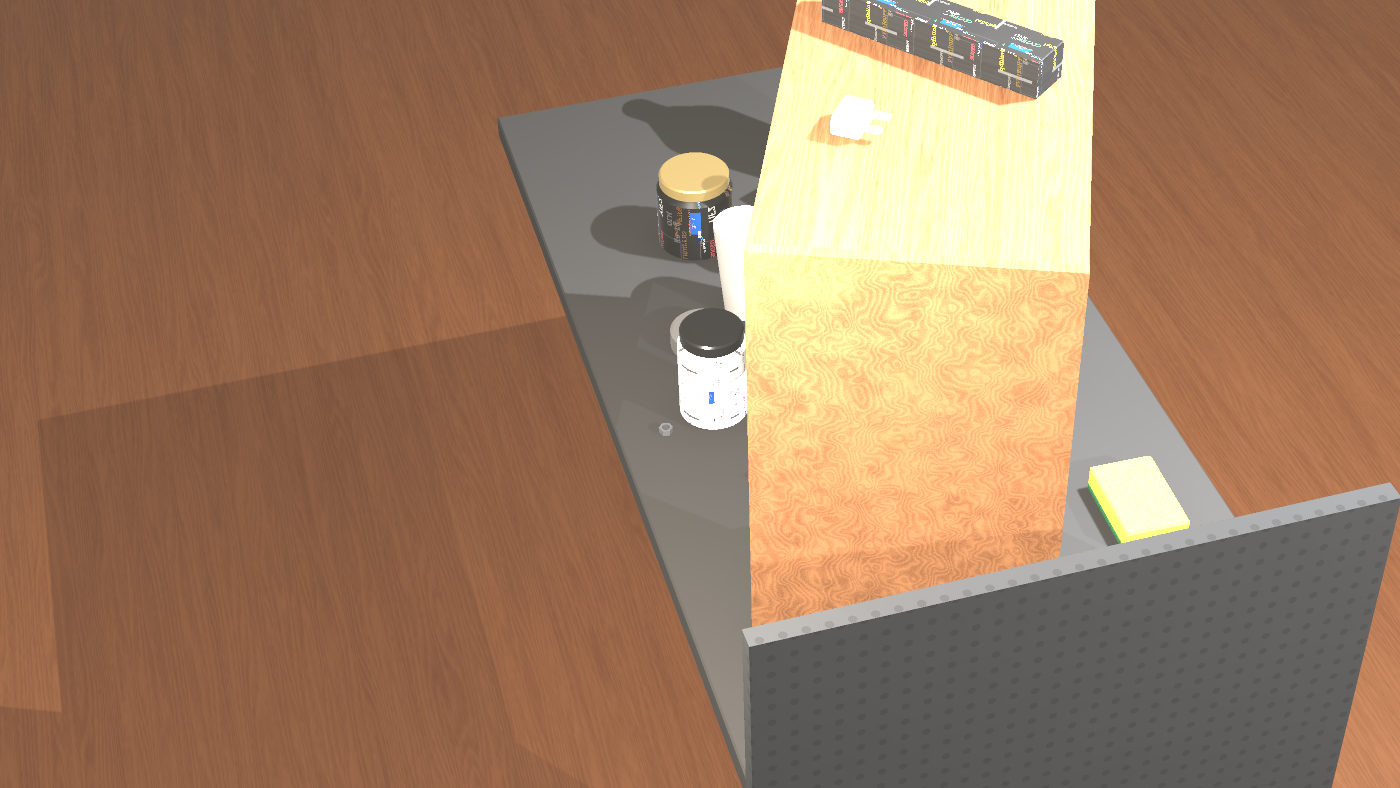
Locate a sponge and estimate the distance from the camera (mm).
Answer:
(1135, 499), 2201 mm

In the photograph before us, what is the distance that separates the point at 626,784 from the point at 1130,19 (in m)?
2.174

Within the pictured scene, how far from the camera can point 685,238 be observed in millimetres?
2529

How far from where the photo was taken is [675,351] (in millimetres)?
2429

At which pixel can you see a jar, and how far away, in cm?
(712, 369), 227.7 cm

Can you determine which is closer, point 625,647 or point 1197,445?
point 625,647

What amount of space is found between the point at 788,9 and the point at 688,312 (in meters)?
2.295

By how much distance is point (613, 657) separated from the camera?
3298 millimetres

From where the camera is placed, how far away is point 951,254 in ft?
5.920

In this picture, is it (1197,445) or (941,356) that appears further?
(1197,445)

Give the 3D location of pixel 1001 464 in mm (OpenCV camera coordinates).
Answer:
(258, 60, 1927)

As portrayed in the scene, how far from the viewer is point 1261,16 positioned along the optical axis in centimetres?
455.7

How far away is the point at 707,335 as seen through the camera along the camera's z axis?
2.277 meters

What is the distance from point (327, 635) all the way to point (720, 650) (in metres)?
1.373

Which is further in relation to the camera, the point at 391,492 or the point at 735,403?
the point at 391,492

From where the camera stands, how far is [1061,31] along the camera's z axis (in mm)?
2048

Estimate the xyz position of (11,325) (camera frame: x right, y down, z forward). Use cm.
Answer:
(-120.1, -11.9, 392.6)

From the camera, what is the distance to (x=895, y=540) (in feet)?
6.576

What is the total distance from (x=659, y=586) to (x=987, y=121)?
1.583 metres
